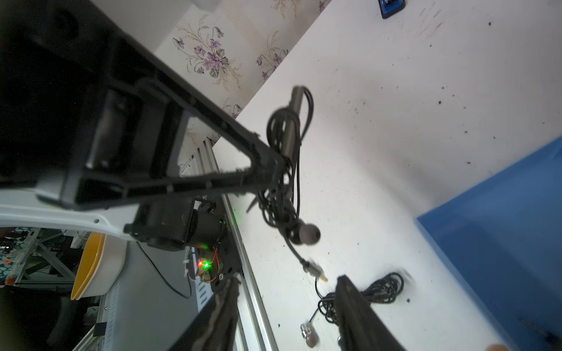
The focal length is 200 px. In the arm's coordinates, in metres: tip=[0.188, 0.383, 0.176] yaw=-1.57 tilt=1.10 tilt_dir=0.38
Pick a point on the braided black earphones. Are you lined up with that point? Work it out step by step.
Braided black earphones: at (380, 288)
Where the gripper would land, going straight down: (374, 291)
Offset right in the image ≈ 0.009 m
Offset up in the image ≈ 0.002 m
Image right, in the arm's axes = (cos(yaw), sin(yaw)) = (cos(-1.57), sin(-1.57)) = (0.001, -1.000)
Image up, in the arm's axes = (-sin(yaw), cos(yaw)) = (1.000, 0.001)
Move = offset right × image right + offset up × image up = 0.009 × (0.001, -1.000) + 0.002 × (1.000, 0.001) = (0.002, -0.009) m
Target = tip + move = (0.188, 0.383) + (0.002, -0.009) = (0.190, 0.374) m
Length of the move = √(0.002² + (-0.009)²) = 0.009 m
Lined up (within 0.02 m)? 0.009 < 0.02, so yes
